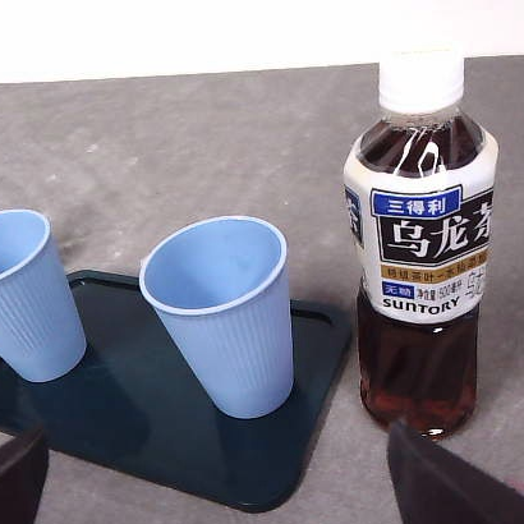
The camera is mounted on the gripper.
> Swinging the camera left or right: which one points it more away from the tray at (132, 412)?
right
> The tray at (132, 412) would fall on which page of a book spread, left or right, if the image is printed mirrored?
right
